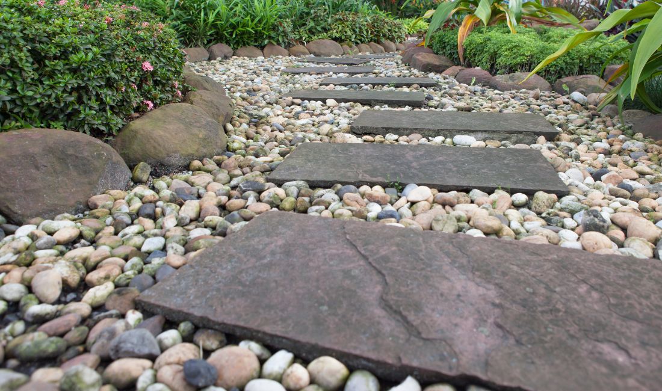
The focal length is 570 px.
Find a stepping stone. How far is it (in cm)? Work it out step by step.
Position in the image: (419, 166)
Opposite edges: (279, 164), (555, 172)
Size in the image = sqrt((555 - 279)^2 + (172 - 164)^2) = 276 px
Real size ≈ 58.1 cm
Distance from the camera = focal length * real size / size in the image = 570 * 58.1 / 276 = 120.0 cm
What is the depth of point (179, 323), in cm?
76.8
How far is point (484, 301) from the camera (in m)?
0.755
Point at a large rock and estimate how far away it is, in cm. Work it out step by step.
Position in the image: (171, 138)
Opposite edges: (114, 145), (223, 131)
Size in the image = sqrt((223 - 114)^2 + (145 - 131)^2) = 110 px
Real size ≈ 24.5 cm
Distance from the camera = focal length * real size / size in the image = 570 * 24.5 / 110 = 127.0 cm
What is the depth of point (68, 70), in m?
1.166
